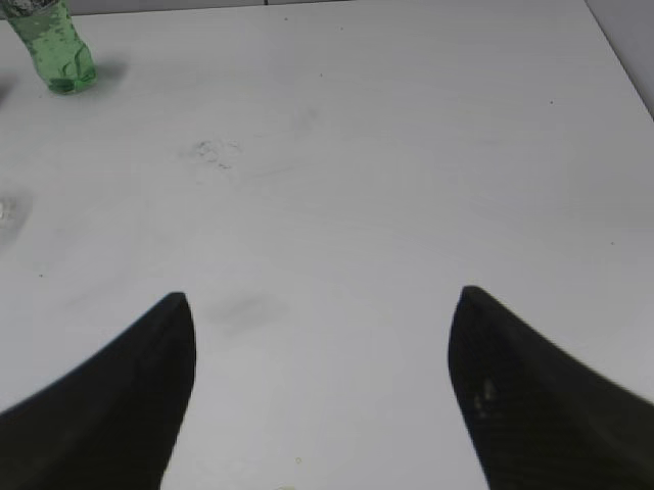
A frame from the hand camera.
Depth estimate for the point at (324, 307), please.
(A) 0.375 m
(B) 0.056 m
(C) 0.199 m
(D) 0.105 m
A
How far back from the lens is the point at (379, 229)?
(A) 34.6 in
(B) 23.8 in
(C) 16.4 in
C
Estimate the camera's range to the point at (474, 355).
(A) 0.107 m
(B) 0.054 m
A
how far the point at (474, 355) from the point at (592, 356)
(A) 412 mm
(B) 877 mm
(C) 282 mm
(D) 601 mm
C
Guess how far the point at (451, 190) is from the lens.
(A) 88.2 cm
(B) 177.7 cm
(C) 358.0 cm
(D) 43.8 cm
D
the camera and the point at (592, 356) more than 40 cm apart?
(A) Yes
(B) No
B
